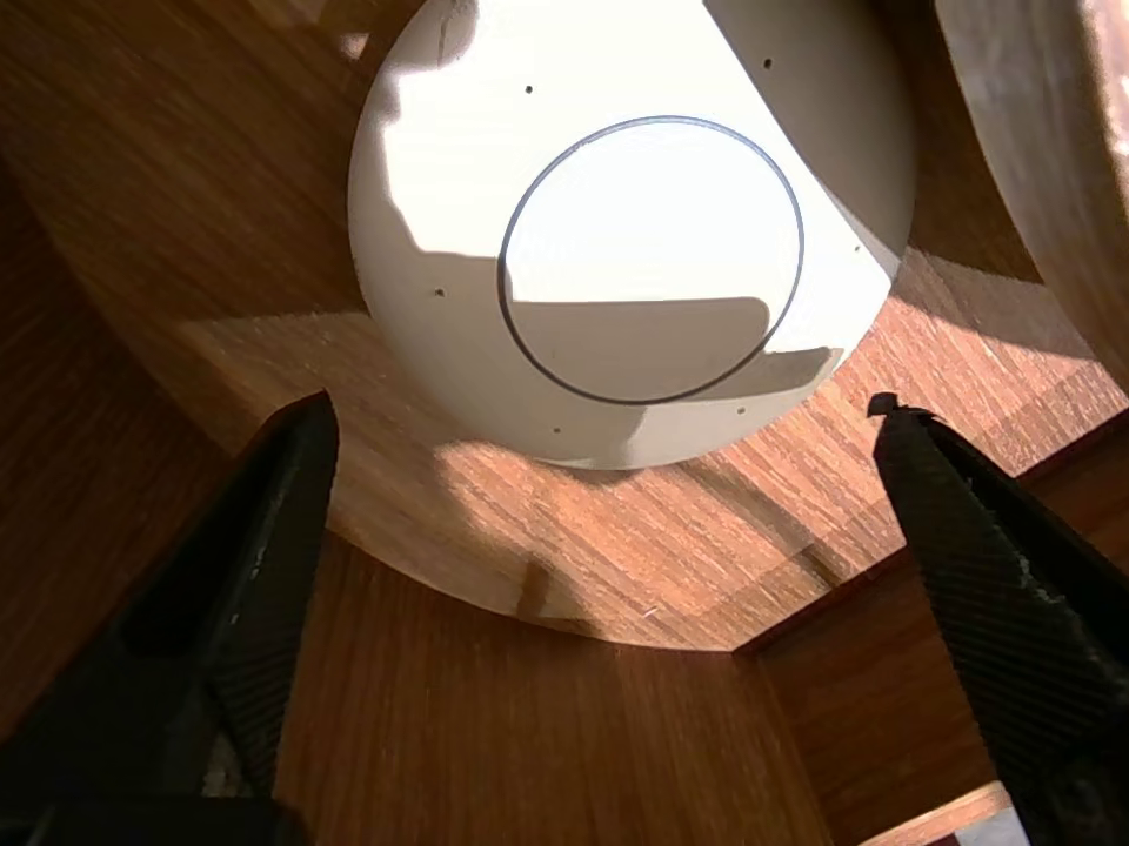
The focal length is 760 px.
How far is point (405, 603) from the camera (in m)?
0.214
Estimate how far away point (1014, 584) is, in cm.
8.1
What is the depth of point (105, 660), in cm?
6.7
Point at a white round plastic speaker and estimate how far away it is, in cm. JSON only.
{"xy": [635, 156], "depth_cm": 11.0}
